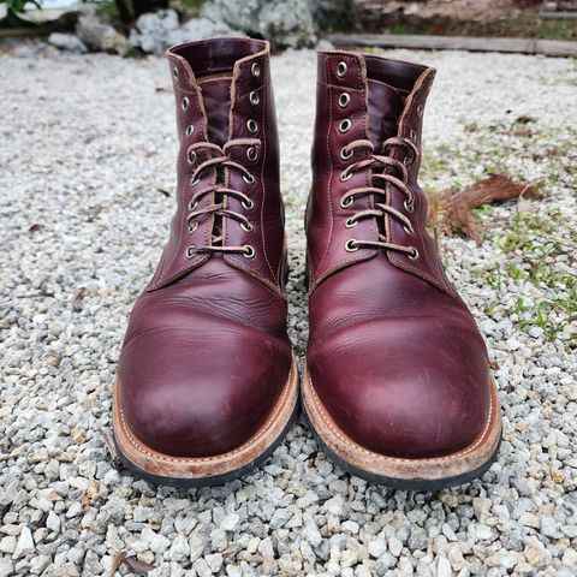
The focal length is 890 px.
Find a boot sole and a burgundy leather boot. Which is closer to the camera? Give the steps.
Boot sole: at (396, 465), depth ≈ 46.9 cm
Burgundy leather boot: at (214, 287), depth ≈ 54.0 cm
Comparison: 46.9 < 54.0
Closer: boot sole
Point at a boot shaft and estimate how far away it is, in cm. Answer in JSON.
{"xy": [226, 162], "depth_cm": 57.2}
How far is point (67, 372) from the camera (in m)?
0.614
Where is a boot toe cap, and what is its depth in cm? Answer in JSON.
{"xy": [405, 390], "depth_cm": 47.6}
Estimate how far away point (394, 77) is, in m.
0.552
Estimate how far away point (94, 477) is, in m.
0.523
